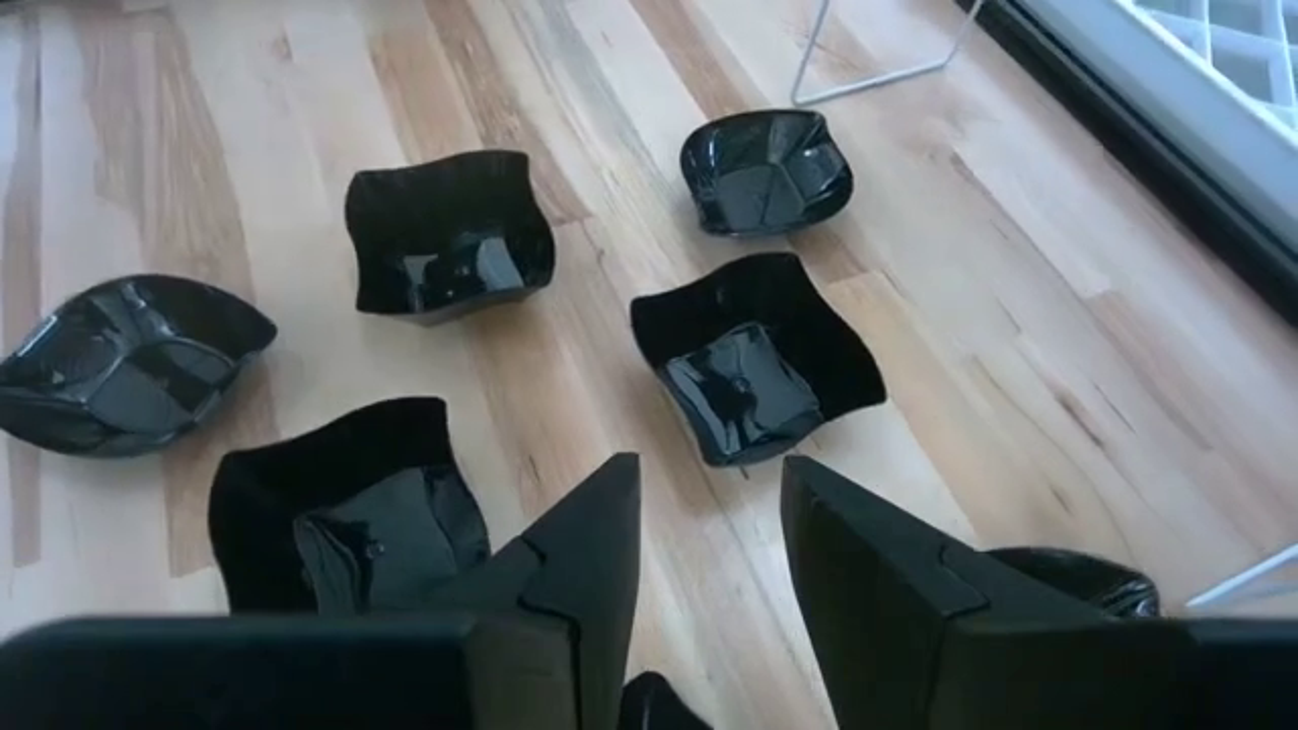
Q: How wide is the mini shaped plate located at 453,240 from the gripper's point of view?
A: 8.4cm
